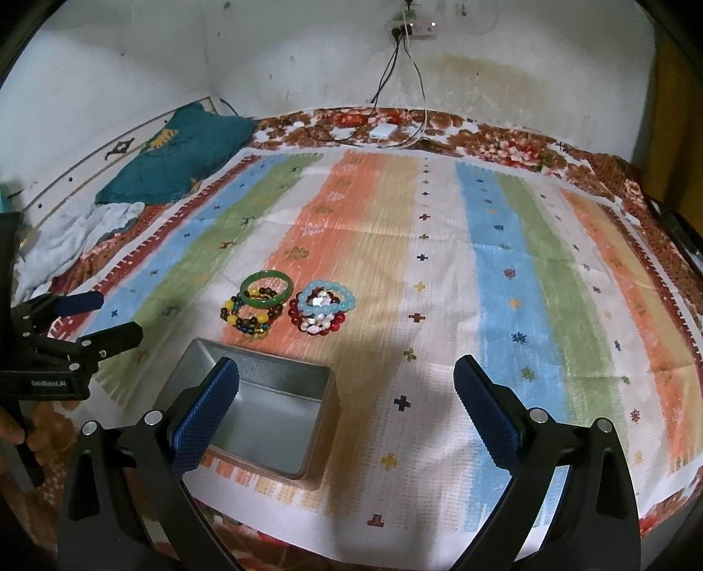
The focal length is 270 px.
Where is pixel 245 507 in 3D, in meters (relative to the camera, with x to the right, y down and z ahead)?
(-0.093, 0.195, 0.168)

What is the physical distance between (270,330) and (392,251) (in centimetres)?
21.4

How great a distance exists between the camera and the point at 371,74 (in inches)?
32.24

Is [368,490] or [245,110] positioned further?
[245,110]

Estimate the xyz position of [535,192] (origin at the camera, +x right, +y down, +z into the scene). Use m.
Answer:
(0.493, -0.255, 0.564)

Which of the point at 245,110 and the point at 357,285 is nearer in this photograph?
the point at 357,285

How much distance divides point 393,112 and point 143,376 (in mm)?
1119

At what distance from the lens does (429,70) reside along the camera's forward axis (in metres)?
0.75

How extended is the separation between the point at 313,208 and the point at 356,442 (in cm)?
42.7

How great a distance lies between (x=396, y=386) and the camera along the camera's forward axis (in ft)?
0.82

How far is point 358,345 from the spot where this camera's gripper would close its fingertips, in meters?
0.17

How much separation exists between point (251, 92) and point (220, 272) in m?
1.10

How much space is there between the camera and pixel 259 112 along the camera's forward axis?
1.04 metres

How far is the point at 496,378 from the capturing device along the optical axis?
9.67 inches

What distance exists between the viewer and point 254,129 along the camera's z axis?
3.063ft

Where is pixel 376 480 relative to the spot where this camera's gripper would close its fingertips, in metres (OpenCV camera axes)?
(0.021, 0.124, 0.055)

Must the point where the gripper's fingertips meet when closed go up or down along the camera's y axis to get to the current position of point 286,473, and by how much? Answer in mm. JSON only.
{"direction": "down", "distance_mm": 85}

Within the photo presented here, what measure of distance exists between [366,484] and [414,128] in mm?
1009

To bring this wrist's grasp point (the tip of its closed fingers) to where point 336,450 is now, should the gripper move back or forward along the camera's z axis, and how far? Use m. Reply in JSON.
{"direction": "forward", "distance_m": 0.080}

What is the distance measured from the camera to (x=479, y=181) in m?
0.58

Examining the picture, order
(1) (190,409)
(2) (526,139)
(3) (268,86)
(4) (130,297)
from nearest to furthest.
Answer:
(1) (190,409) < (4) (130,297) < (2) (526,139) < (3) (268,86)

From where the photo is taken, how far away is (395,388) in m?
0.25

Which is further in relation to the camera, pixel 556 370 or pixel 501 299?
pixel 501 299

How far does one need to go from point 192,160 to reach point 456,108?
970mm

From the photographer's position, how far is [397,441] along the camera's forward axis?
0.21 meters

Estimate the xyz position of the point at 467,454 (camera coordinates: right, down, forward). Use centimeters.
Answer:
(10.5, 15.0, 19.3)

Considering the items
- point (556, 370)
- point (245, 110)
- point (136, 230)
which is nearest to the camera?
point (556, 370)
